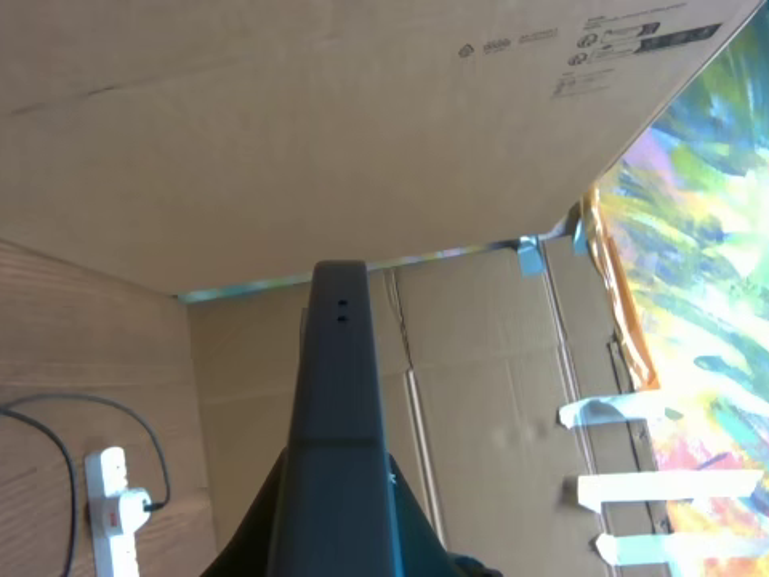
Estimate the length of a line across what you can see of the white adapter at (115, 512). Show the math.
True size: about 6.6 cm
Endpoints: (90, 515), (145, 509)
Apparent size = sqrt((145 - 90)^2 + (515 - 509)^2) = 55 px
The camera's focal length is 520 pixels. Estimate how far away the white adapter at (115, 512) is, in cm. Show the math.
Distance = focal length * true size / apparent size = 520 * 6.6 / 55 = 62.4 cm
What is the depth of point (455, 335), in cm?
103.4
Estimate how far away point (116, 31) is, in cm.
31.8
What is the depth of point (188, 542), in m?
0.907
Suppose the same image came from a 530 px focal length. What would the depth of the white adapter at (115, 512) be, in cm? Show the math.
Distance = focal length * true size / apparent size = 530 * 6.6 / 55 = 63.6 cm
